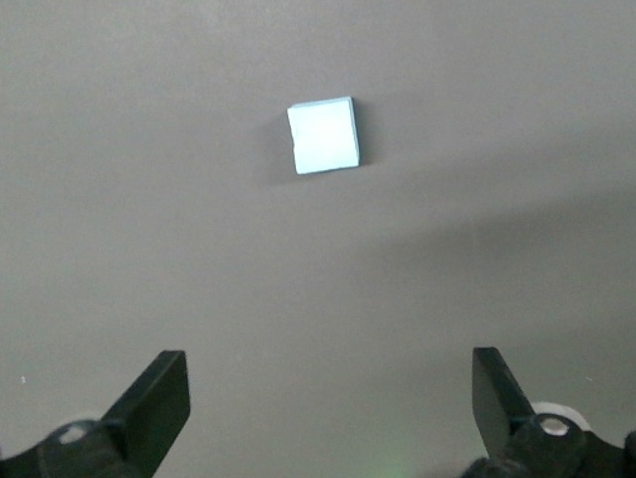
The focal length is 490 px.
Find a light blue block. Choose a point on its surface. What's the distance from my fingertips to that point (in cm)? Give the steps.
Where the fingertips would meet: at (332, 380), depth ≈ 16.4 cm
Light blue block: at (324, 126), depth ≈ 45.0 cm
Forward = object depth − fingertip depth = 45.0 − 16.4 = 28.6 cm
Right of the fingertips ≈ -2.5 cm
Down from the fingertips ≈ -12.6 cm
Straight-line distance = √(forward² + right² + down²) = √(28.6² + (-2.5)² + (-12.6)²) = 31.4 cm
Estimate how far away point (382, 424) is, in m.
0.591
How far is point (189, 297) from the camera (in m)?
0.552
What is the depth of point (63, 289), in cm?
55.0
